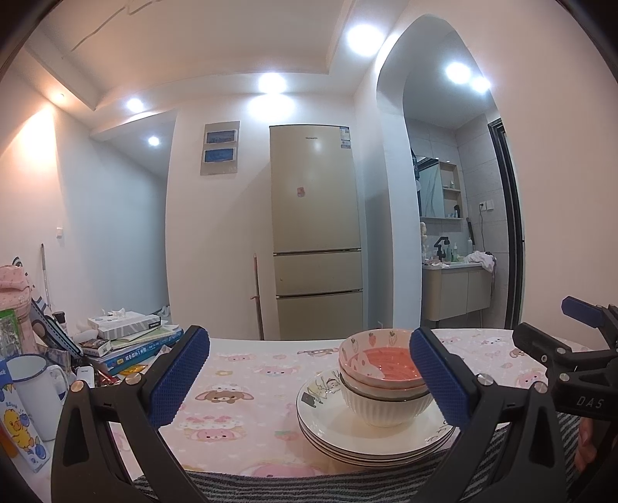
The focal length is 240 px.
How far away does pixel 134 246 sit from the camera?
8.862ft

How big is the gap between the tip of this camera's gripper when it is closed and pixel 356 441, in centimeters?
18.9

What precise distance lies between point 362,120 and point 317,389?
2.072 meters

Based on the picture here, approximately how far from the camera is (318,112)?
185.9 centimetres

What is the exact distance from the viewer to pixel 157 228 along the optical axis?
3.298 m

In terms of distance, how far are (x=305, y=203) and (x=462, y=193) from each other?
1.804 meters

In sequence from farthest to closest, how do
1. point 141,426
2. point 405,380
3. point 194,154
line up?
point 194,154
point 405,380
point 141,426

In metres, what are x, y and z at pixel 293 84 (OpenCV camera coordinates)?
(-0.127, -1.549, 1.697)

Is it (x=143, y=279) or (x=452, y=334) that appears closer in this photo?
(x=452, y=334)

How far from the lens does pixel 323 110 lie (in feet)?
6.116

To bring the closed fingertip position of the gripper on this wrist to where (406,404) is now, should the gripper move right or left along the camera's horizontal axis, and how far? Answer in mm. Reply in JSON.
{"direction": "right", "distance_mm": 93}

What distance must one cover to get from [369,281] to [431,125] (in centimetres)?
181.4

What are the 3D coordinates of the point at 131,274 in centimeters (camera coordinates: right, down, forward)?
(-244.3, 21.3, 262.4)

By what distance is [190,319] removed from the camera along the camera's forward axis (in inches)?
68.20

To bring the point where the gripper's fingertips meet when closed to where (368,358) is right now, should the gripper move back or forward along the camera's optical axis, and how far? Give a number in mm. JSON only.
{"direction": "forward", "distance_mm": 151}

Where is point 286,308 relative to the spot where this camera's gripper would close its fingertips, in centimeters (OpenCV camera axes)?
(-12.6, 24.8, 121.0)

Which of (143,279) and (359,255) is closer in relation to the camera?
(359,255)

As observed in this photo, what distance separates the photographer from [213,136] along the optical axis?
5.728ft

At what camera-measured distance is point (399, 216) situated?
1501mm

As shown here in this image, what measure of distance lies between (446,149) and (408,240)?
1.412 metres

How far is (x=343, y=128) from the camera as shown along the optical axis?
1.373 metres

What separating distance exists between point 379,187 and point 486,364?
149.2 cm

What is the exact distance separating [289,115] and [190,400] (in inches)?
83.99

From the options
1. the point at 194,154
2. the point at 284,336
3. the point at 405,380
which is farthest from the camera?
the point at 194,154

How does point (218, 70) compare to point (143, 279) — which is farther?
point (143, 279)

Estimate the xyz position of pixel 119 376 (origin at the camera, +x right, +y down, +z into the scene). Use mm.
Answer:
(-371, 231, 311)

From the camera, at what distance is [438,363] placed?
7.4cm
